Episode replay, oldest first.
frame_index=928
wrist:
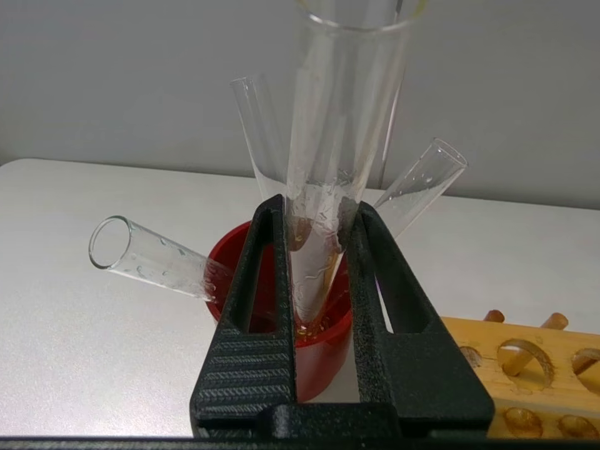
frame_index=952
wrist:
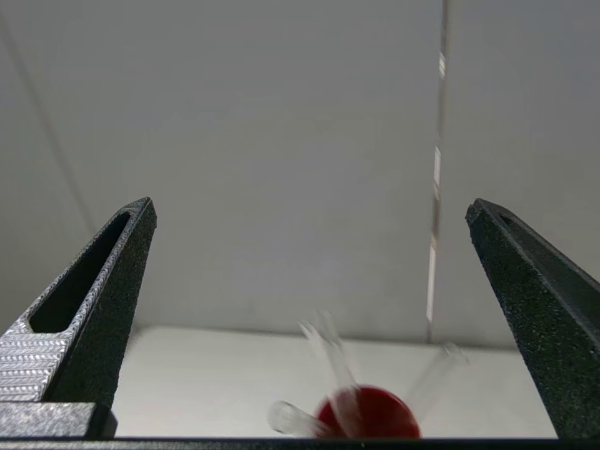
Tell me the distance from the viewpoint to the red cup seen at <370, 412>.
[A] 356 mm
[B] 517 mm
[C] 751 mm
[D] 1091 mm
[A] 356 mm
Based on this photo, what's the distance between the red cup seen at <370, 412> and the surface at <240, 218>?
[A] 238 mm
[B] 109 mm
[A] 238 mm
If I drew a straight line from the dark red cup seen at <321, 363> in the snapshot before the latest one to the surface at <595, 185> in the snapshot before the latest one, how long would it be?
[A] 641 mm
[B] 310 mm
[B] 310 mm
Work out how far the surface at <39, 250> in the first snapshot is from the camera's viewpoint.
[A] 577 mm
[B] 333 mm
[B] 333 mm
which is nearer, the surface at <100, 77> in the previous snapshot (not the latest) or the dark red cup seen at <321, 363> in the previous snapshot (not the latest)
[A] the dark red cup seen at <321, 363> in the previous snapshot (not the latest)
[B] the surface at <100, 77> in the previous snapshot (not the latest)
[A] the dark red cup seen at <321, 363> in the previous snapshot (not the latest)
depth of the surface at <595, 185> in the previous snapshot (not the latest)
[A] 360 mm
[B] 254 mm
[A] 360 mm
